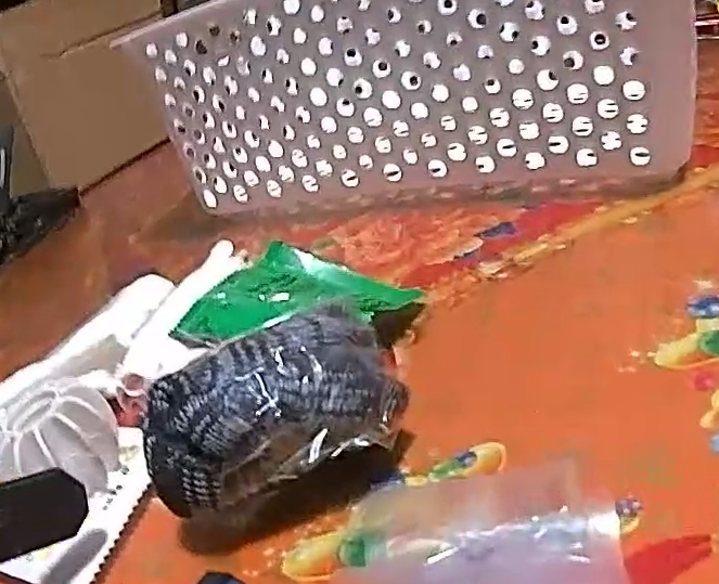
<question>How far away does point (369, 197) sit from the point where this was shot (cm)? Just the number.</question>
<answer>33.7</answer>
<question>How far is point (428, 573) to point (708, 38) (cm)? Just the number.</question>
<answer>60.7</answer>
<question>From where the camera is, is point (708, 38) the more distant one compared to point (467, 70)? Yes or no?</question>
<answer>Yes</answer>
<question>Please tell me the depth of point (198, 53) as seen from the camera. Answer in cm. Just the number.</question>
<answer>31.2</answer>
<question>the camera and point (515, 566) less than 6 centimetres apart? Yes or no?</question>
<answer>No</answer>
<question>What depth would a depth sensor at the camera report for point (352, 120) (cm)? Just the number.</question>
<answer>30.2</answer>
